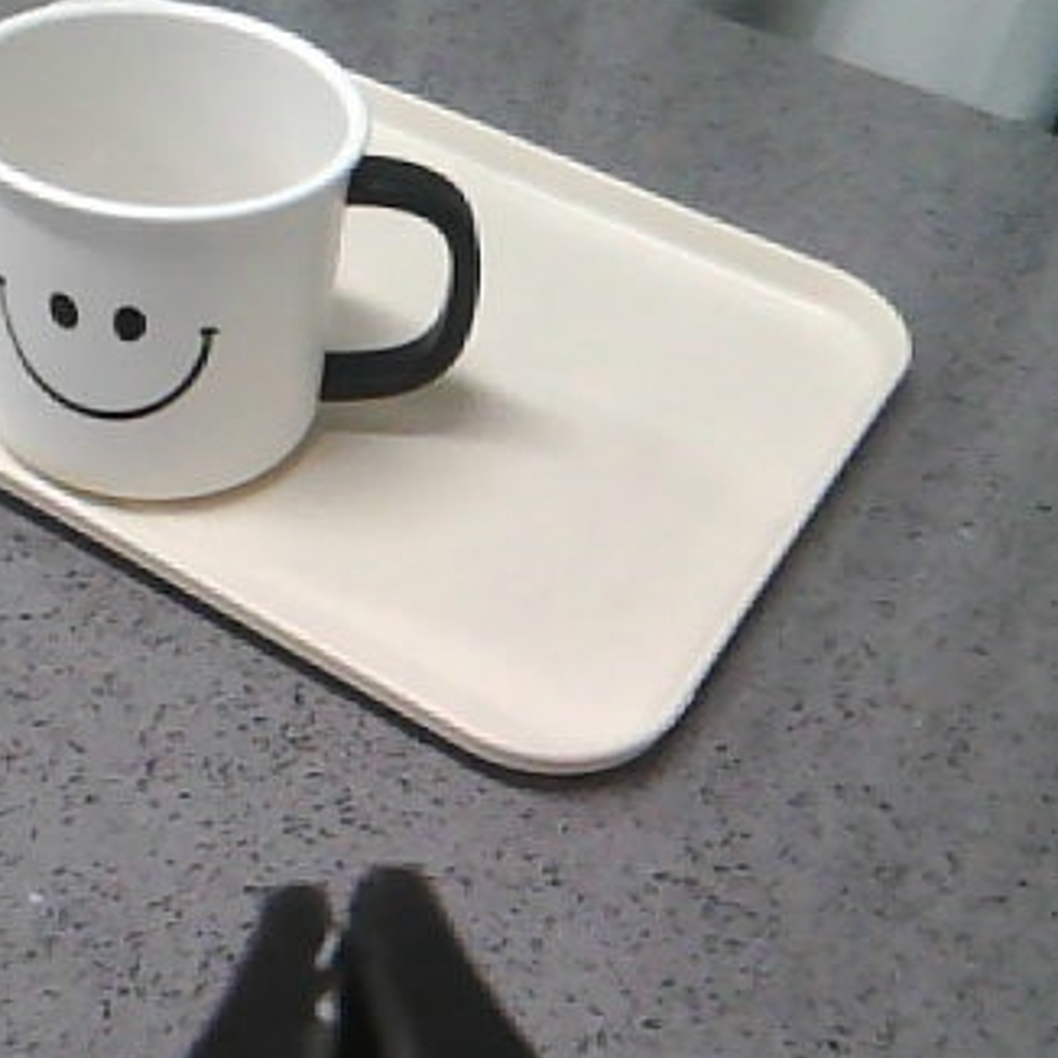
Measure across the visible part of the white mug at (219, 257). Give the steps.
Physical size ≈ 11.4 cm
Endpoints: (180, 5), (253, 476)
Apparent size = √((253 - 180)² + (476 - 5)²) = 477 px
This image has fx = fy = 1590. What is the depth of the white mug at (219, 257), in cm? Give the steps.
Depth = focal length × physical size / apparent size = 1590 × 11.4 / 477 = 38.0 cm
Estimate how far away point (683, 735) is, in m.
0.356
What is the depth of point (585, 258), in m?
0.484
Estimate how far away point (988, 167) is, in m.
0.552
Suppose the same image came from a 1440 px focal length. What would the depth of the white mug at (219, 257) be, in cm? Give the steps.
Depth = focal length × physical size / apparent size = 1440 × 11.4 / 477 = 34.4 cm
